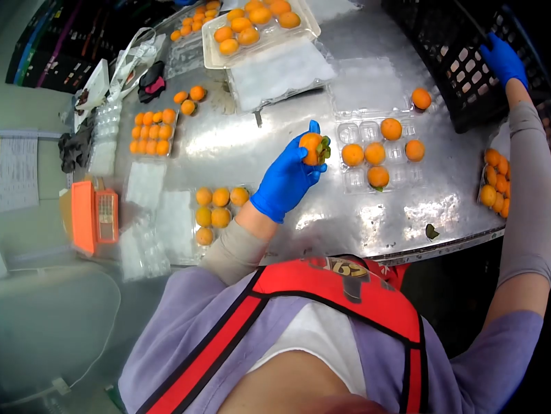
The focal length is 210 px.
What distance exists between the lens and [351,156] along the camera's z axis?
436mm

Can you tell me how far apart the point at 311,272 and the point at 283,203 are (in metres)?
0.128

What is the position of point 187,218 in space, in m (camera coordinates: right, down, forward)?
(-0.255, 0.033, 0.579)

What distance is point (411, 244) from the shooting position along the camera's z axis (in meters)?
0.437

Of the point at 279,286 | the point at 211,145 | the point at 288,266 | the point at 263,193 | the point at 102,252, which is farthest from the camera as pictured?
the point at 102,252

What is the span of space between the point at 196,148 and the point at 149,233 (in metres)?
0.307

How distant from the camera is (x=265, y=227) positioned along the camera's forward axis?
34.0cm

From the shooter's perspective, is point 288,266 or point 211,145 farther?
point 211,145

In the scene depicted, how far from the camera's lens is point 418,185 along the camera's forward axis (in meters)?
0.425

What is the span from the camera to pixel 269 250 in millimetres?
545

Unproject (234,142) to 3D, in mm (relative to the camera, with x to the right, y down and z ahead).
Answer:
(-106, -170, 539)

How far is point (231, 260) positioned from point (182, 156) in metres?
0.395

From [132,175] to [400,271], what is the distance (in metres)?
0.883

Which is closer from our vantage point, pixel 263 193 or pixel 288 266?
pixel 288 266

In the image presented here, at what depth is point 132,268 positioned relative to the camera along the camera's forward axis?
24.61 inches

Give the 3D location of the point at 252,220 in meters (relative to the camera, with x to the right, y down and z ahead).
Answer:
(-0.037, 0.022, 0.340)

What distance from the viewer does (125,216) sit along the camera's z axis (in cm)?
65.0

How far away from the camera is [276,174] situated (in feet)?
1.036

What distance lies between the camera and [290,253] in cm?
52.5

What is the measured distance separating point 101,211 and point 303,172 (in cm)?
77.9

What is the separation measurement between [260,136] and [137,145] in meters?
0.440

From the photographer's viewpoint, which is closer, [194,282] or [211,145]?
[194,282]

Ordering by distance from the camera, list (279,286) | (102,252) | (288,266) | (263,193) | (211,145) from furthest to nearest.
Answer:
(102,252)
(211,145)
(263,193)
(288,266)
(279,286)
